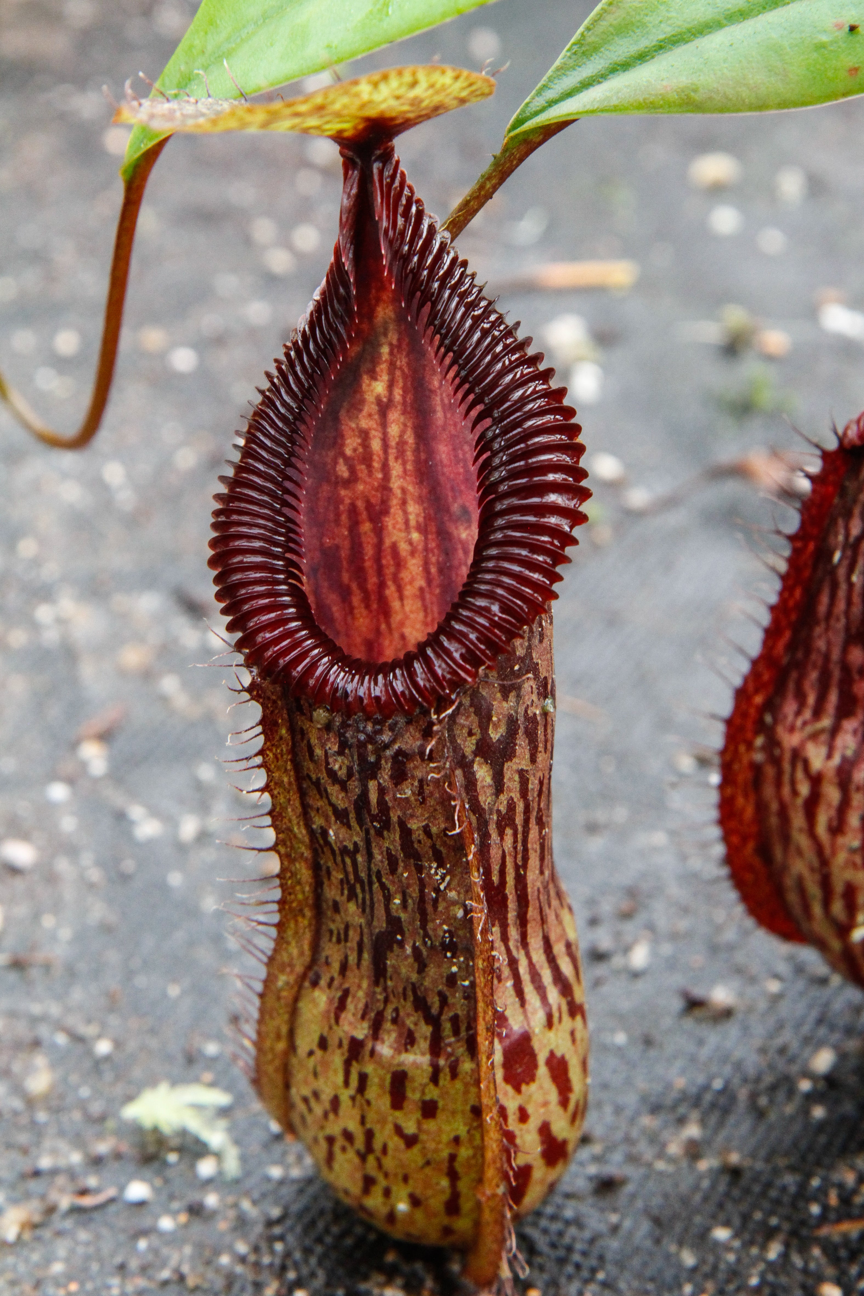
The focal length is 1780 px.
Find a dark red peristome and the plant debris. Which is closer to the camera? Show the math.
Dark red peristome: pixel (396, 472), depth ≈ 21.3 cm
Plant debris: pixel (188, 1117), depth ≈ 26.6 cm
Depths: 21.3 < 26.6
Closer: dark red peristome
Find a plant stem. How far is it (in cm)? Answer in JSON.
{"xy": [498, 175], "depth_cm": 19.1}
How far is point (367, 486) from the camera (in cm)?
21.4
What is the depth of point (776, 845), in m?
0.24
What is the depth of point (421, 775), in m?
0.20
